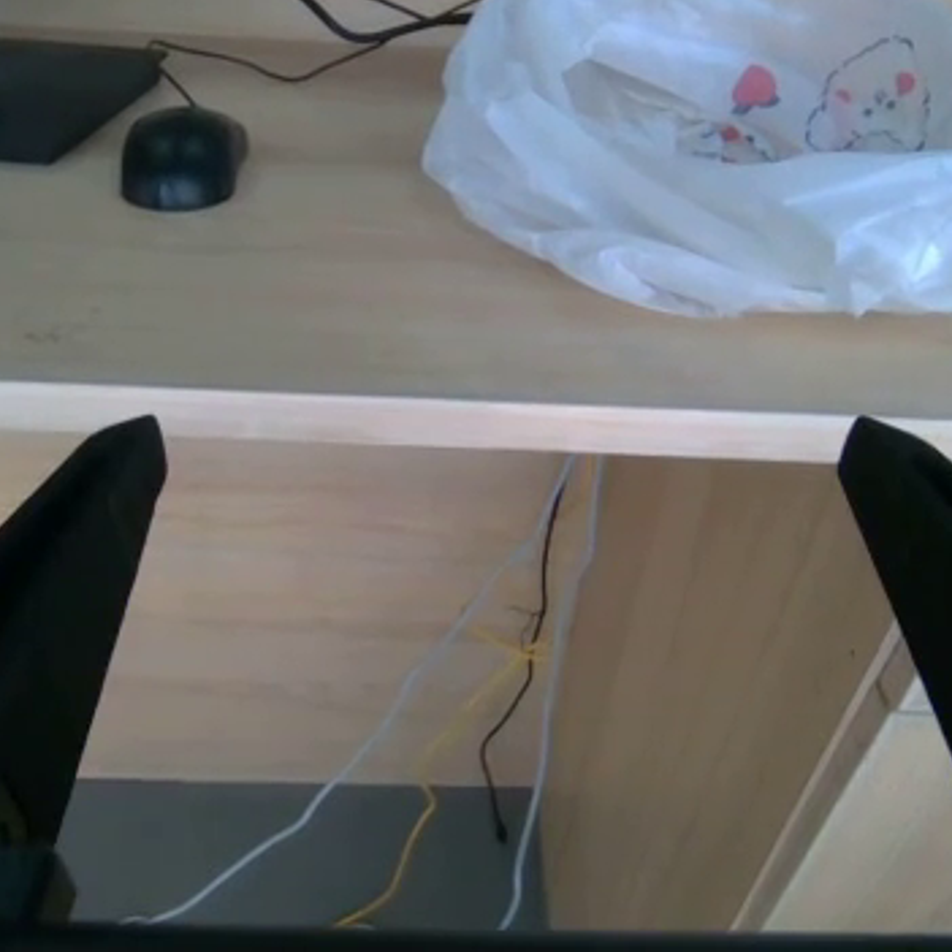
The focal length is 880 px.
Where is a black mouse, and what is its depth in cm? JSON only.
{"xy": [183, 161], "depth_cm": 39.2}
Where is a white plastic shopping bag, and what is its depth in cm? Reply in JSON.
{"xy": [736, 139], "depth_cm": 49.9}
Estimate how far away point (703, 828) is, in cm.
58.6
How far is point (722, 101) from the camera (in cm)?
51.5
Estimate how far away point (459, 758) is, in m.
1.160
